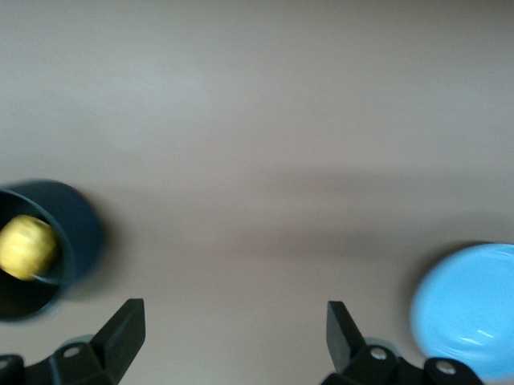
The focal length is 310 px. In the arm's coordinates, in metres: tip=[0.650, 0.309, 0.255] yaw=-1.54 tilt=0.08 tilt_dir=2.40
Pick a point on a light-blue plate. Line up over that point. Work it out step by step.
Light-blue plate: at (463, 304)
Where the gripper would land: (259, 205)
Offset right in the image ≈ 0.280 m
Offset up in the image ≈ -0.143 m
Image right, in the arm's axes = (cos(yaw), sin(yaw)) = (cos(-1.54), sin(-1.54)) = (0.031, -1.000)
Image up, in the arm's axes = (-sin(yaw), cos(yaw)) = (1.000, 0.031)
Move = offset right · image right + offset up · image up = 0.280 · (0.031, -1.000) + (-0.143) · (1.000, 0.031) = (-0.134, -0.284) m
New position = tip + move = (0.650, 0.309) + (-0.134, -0.284) = (0.516, 0.025) m
Length of the move = √((-0.134)² + (-0.284)²) = 0.314 m
Already lined up (within 0.02 m)? 0.314 ≥ 0.02, so no
